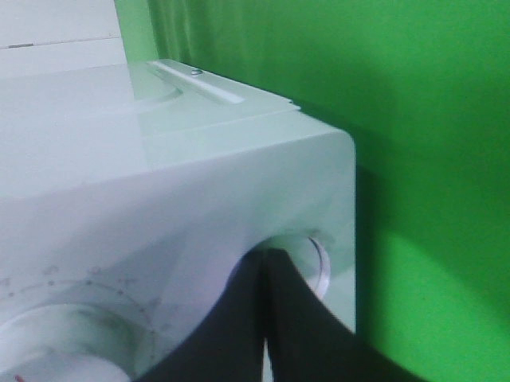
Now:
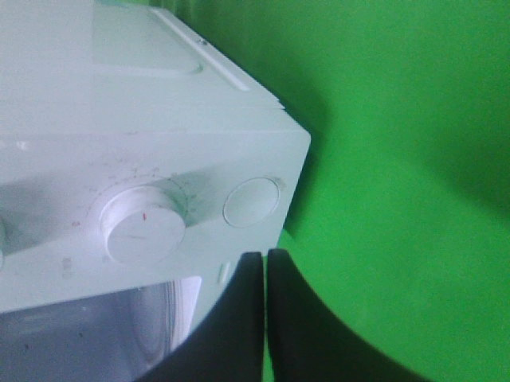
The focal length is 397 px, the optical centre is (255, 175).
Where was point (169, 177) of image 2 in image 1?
[86, 280]
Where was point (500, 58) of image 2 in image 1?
out of view
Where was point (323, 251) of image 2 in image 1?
[441, 351]
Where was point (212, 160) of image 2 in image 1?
[167, 226]
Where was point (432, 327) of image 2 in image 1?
out of view
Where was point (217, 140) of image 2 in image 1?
[165, 185]
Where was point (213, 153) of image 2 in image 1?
[166, 213]
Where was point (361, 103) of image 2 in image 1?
[435, 45]
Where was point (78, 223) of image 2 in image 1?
out of view
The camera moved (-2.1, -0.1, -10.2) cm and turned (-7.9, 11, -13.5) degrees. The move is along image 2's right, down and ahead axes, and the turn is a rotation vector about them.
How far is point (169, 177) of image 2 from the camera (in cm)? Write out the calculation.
Same point in image 1: (86, 280)
Lens distortion: small
Without the rotation = (86, 280) rotated by (7.9, -11, 13.5) degrees = (-24, 177)
Parallax in x = -24 − 169 = -193 px
Pixels from centre = -24 − 255 = -279 px
Depth = (focal length × move right − pixels from centre × move ahead) ÷ parallax = (397 × (-2.1) − (-279) × (-10.2)) ÷ (-193) = (-833.7 − 2845.8) ÷ (-193) = -3679.5 ÷ (-193) = 19.1 cm
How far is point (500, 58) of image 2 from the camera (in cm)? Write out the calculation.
Same point in image 1: out of view, so can't triangulate
Depth ≈ 15.0 cm
